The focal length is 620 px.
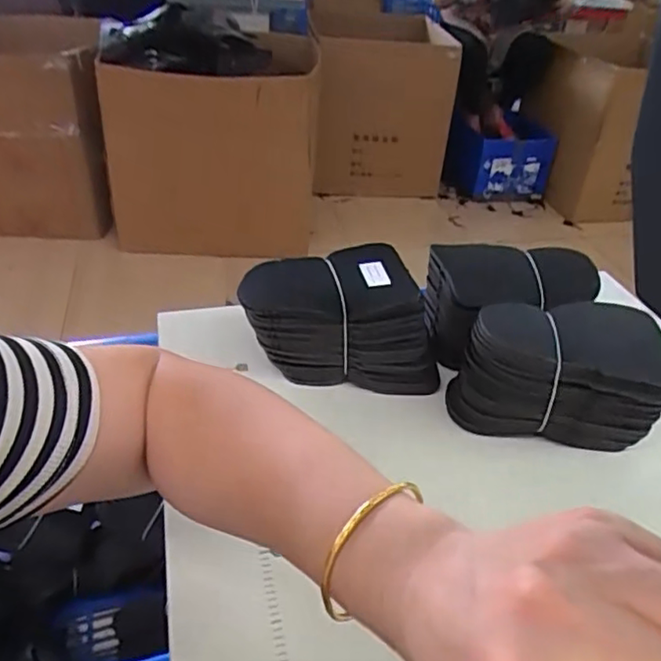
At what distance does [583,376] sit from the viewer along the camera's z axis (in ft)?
1.506

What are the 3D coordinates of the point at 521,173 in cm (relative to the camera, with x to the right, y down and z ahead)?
(84.5, -69.2, 269.3)

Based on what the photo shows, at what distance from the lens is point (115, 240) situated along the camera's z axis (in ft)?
7.176

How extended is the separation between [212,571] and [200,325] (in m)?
0.289

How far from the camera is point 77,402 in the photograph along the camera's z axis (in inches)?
11.63

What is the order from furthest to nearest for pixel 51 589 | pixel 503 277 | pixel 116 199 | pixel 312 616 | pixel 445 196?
pixel 445 196 → pixel 116 199 → pixel 51 589 → pixel 503 277 → pixel 312 616

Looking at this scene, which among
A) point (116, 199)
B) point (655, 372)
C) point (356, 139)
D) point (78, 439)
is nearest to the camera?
point (78, 439)

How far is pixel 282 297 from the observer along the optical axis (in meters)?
0.505

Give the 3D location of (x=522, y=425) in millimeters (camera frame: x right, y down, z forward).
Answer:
(157, 77, 501)

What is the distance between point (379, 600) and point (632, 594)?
91mm

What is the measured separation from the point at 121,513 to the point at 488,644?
827 millimetres

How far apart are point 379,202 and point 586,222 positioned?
918 millimetres

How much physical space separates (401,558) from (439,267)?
0.373 meters

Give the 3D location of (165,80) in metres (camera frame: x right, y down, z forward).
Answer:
(-0.453, -0.686, 1.689)

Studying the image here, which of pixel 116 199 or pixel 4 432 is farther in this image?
pixel 116 199

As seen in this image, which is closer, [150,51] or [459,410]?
[459,410]

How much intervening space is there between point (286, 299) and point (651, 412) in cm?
29.9

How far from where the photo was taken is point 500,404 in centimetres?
48.8

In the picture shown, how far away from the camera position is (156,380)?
1.084ft

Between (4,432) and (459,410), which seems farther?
(459,410)

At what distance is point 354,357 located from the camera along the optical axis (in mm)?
533

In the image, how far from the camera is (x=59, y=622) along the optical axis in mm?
905

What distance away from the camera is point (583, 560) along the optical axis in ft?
0.547
